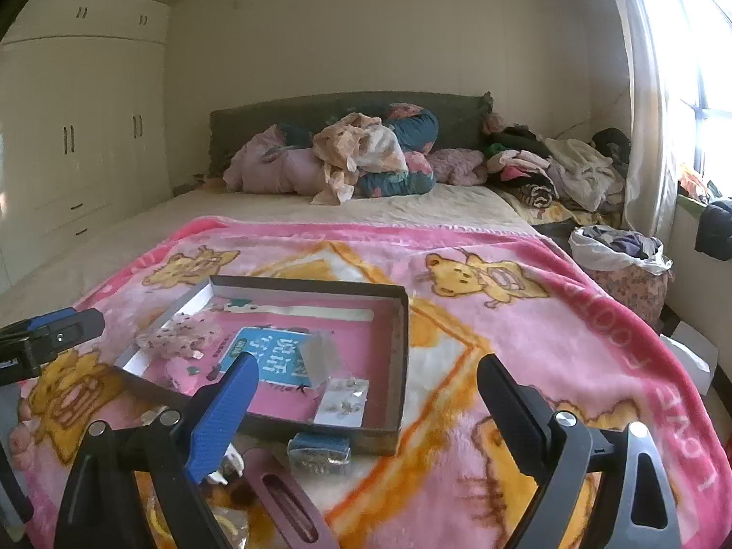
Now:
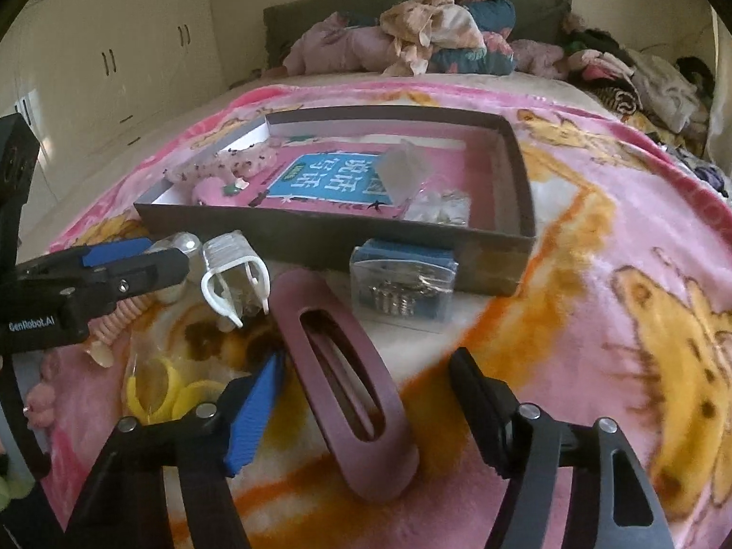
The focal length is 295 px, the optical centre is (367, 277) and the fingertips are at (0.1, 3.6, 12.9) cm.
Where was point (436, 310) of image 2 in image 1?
[342, 470]
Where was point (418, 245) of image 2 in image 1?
[327, 435]
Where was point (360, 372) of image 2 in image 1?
[301, 509]
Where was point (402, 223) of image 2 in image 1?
[316, 425]
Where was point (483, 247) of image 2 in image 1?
[368, 436]
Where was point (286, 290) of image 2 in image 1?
[251, 463]
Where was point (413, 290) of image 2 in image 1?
[326, 464]
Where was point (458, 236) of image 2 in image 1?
[351, 431]
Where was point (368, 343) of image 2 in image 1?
[303, 493]
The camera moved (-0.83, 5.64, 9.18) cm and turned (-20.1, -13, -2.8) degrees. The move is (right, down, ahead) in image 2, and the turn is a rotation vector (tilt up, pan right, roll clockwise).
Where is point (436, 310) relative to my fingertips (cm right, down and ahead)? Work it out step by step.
Match in image 1: (342, 470)
Lens distortion: too large to triangulate
Estimated depth ≈ 12.4 cm
Right of the camera = (x - centre x) × depth / focal length = (436 - 367) × 12.4 / 295 = 2.9 cm
Down from the camera = (y - centre y) × depth / focal length = (310 - 277) × 12.4 / 295 = 1.4 cm
From the fingertips = (right, down, depth) - fingertips = (2.9, 1.4, 12.4) - (0.1, 3.6, 12.9) = (2.8, -2.2, -0.5) cm
Between the fingers? no
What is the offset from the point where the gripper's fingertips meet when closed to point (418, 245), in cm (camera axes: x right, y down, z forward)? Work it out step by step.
Match in image 1: (327, 435)
Lens distortion: too large to triangulate
Estimated depth ≈ 12.8 cm
Right of the camera = (x - centre x) × depth / focal length = (418 - 367) × 12.8 / 295 = 2.2 cm
Down from the camera = (y - centre y) × depth / focal length = (245 - 277) × 12.8 / 295 = -1.4 cm
From the fingertips = (right, down, depth) - fingertips = (2.2, -1.4, 12.8) - (0.1, 3.6, 12.9) = (2.1, -5.0, -0.1) cm
Between the fingers? no
